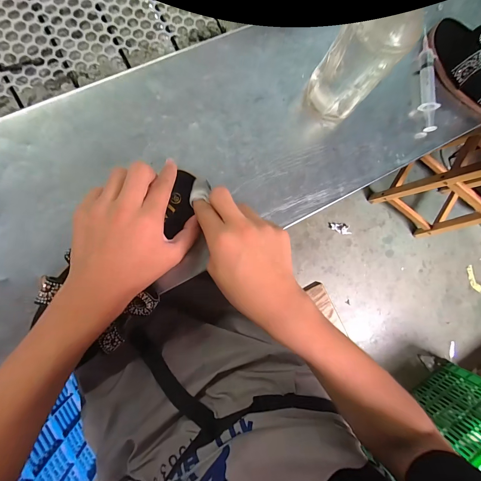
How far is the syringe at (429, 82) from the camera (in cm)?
37.7
